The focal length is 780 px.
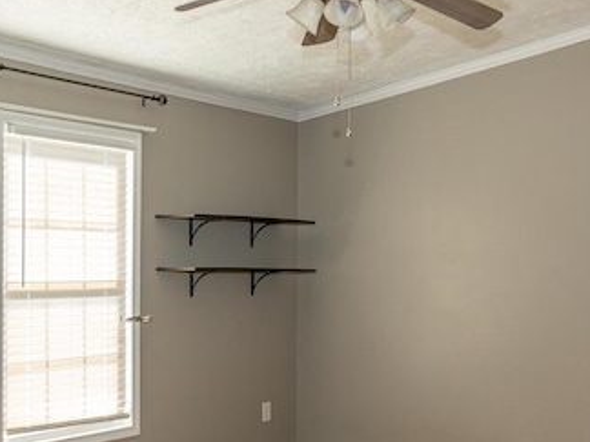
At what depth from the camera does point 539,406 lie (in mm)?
4343

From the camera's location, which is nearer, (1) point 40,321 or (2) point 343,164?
(1) point 40,321

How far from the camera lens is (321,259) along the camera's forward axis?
5456mm

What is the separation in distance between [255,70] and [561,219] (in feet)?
6.31

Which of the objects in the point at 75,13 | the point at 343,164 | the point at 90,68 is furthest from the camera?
the point at 343,164

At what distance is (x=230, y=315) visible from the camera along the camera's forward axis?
503 centimetres

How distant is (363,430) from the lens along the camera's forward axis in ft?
16.8

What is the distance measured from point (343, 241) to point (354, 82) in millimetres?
1055

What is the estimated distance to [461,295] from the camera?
4.73 metres

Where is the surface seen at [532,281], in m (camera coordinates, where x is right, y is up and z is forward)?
(1.35, -0.35, 4.44)

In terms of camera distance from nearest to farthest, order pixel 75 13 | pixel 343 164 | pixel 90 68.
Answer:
pixel 75 13 → pixel 90 68 → pixel 343 164

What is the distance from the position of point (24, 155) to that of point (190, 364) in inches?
63.0

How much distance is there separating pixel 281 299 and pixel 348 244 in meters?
0.61

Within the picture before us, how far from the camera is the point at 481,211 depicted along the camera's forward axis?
4690 millimetres

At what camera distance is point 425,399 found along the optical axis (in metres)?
4.83

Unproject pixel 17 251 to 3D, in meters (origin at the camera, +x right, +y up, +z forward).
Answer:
(-1.40, -0.16, 3.93)

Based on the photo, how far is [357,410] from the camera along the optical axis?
16.9 feet

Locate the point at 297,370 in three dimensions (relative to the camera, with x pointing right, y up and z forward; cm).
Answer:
(2, -107, 550)

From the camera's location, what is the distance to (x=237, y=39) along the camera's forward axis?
4078 mm

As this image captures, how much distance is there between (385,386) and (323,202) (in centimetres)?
134

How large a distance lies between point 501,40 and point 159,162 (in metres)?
2.04

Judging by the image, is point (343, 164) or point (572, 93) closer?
point (572, 93)

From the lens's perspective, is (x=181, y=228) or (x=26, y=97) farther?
(x=181, y=228)
